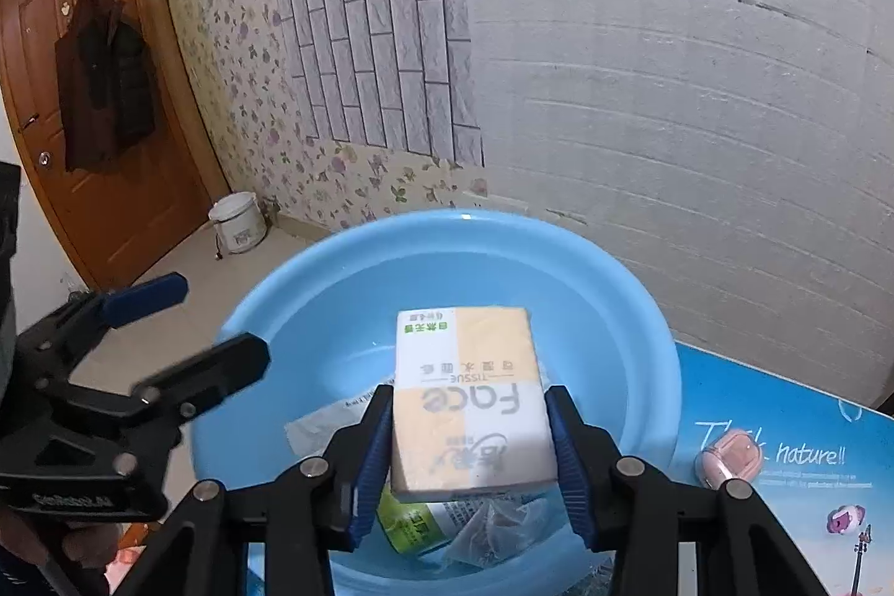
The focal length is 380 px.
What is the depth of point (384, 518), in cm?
15.9
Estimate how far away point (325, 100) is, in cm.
92.9
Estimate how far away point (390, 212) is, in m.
1.10
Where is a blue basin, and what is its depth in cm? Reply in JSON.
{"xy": [625, 304], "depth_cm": 19.9}
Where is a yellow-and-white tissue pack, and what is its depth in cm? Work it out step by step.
Location: (470, 403)
Edge pixels: (393, 407), (543, 397)
Size in the image = sqrt((543 - 393)**2 + (407 - 397)**2) = 150 px
Actual size ~ 4.5 cm
Distance from the camera = focal length * actual size / size in the image = 380 * 4.5 / 150 = 11.4 cm
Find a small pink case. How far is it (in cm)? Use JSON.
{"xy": [733, 456], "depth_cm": 17.9}
